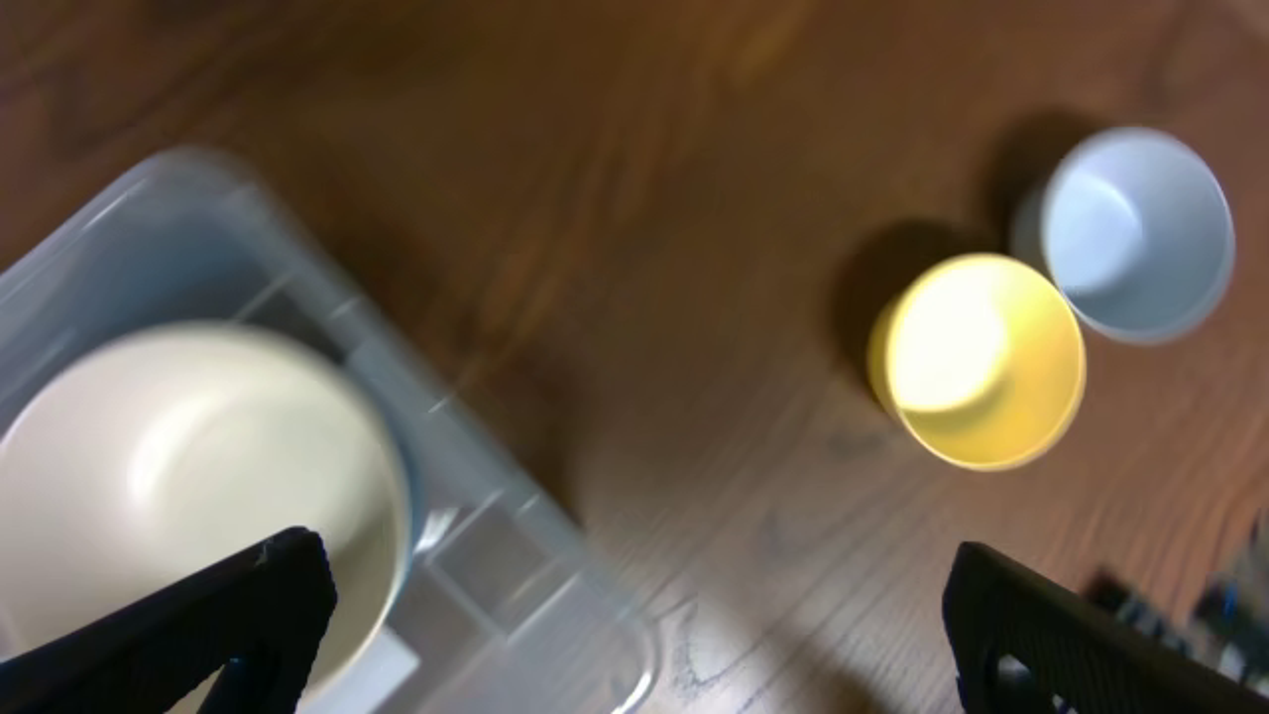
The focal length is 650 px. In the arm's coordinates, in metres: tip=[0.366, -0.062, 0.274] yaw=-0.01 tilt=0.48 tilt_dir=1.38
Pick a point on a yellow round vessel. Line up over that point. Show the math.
Yellow round vessel: pixel (976, 348)
Where the gripper would land: (585, 433)
Gap right in the picture ≈ 0.244 m
Gap up in the picture ≈ 0.053 m
Picture right, in the arm's axes = (cos(yaw), sin(yaw)) = (cos(-0.01), sin(-0.01)) = (1.000, -0.010)
Picture up, in the arm's axes = (-sin(yaw), cos(yaw)) = (0.010, 1.000)
Move = gap right × picture right + gap up × picture up = 0.244 × (1.000, -0.010) + 0.053 × (0.010, 1.000) = (0.245, 0.051) m
New position = tip + move = (0.366, -0.062) + (0.245, 0.051) = (0.611, -0.011) m
Distance to move = √(0.245² + 0.051²) = 0.250 m
Lined up before moving (within 0.02 m)? 0.250 ≥ 0.02, so no
